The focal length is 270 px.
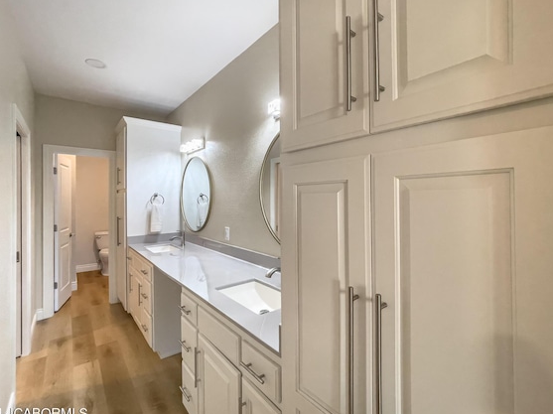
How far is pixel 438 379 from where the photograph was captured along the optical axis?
55 centimetres

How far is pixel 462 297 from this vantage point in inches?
20.0

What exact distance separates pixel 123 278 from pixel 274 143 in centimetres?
277

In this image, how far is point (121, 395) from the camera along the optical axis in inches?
79.8

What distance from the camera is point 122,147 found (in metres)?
3.32

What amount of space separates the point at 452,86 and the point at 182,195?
134 inches

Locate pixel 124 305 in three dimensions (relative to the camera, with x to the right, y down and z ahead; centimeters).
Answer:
(-188, 121, 343)

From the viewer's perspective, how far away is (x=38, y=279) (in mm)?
3249

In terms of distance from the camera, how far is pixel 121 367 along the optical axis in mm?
2348

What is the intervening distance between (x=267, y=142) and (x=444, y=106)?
5.31 feet

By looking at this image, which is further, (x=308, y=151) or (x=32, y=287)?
(x=32, y=287)

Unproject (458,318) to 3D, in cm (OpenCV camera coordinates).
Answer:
(34, 21, 51)

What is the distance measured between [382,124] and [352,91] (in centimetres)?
13

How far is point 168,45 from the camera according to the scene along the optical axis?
2.16 m

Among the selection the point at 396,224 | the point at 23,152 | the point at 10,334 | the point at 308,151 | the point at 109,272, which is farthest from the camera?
the point at 109,272

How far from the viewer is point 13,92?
1.85 meters

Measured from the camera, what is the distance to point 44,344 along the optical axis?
2731mm

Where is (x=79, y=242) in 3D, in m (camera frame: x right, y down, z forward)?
(-3.77, 0.68, 5.28)

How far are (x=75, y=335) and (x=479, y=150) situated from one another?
3.73 metres

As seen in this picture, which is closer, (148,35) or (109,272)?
(148,35)

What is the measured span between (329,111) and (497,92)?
0.37 metres

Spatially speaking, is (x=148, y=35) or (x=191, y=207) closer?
(x=148, y=35)

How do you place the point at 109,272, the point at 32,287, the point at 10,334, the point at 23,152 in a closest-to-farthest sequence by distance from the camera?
the point at 10,334 < the point at 23,152 < the point at 32,287 < the point at 109,272
